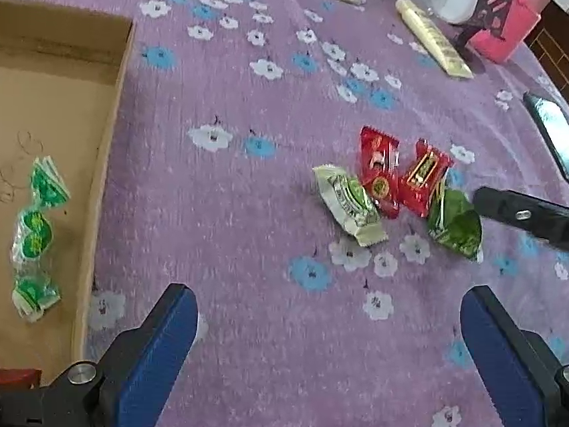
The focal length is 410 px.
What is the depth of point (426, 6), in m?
0.577
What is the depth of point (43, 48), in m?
0.214
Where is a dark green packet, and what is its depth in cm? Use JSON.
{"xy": [456, 223], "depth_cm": 26.4}
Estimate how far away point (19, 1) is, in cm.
19.0
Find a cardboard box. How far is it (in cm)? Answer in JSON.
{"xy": [1, 32], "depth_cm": 19.5}
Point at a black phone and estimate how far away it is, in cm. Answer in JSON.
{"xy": [562, 139], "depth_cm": 47.7}
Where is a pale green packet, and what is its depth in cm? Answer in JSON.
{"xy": [350, 198], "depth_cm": 24.6}
